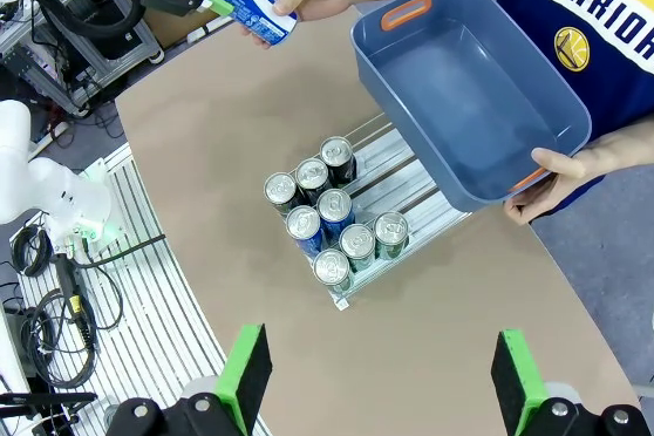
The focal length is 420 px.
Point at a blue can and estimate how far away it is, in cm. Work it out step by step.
Position in the image: (334, 203)
Opposite edges: (329, 190), (342, 230)
Apparent size = √((342 - 329)² + (230 - 190)²) = 42 px
Real size ≈ 6.1 cm
Distance from the camera = focal length · real size / apparent size = 420 · 6.1 / 42 = 61.0 cm
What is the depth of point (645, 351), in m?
1.532
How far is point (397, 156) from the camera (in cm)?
78.6
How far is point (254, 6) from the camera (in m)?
0.437
